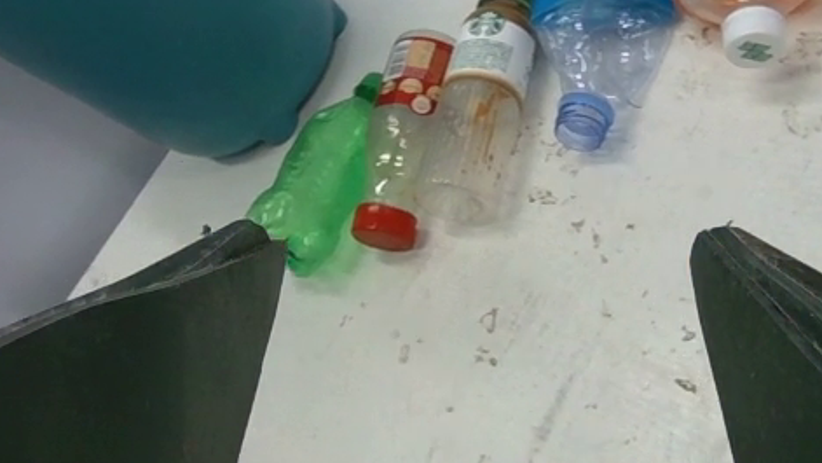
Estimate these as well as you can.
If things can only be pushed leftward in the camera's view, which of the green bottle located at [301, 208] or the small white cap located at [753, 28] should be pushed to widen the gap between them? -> The green bottle
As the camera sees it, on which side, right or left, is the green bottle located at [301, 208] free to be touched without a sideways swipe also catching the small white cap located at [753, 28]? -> Left
